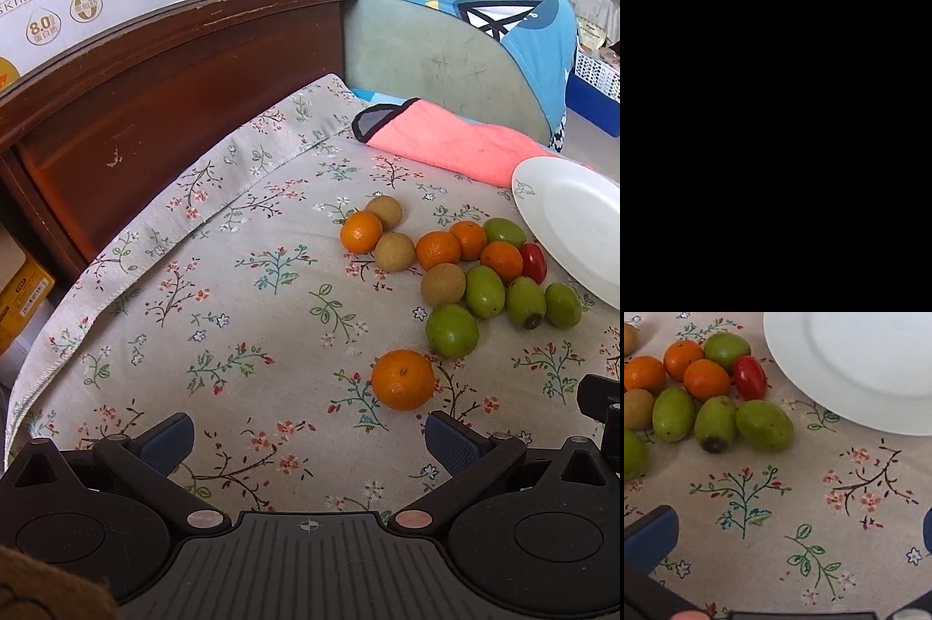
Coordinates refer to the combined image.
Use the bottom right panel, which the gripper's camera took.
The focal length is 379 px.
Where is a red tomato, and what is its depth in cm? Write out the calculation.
Position in the image: (750, 377)
Endpoints: (733, 379), (766, 377)
Apparent size = √((766 - 733)² + (379 - 377)²) = 33 px
Real size ≈ 2.2 cm
Distance from the camera = focal length · real size / apparent size = 379 · 2.2 / 33 = 25.3 cm
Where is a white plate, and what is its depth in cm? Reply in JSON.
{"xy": [857, 324], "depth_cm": 29.4}
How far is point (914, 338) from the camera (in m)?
0.289
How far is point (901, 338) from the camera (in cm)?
28.7
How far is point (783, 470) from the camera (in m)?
0.228
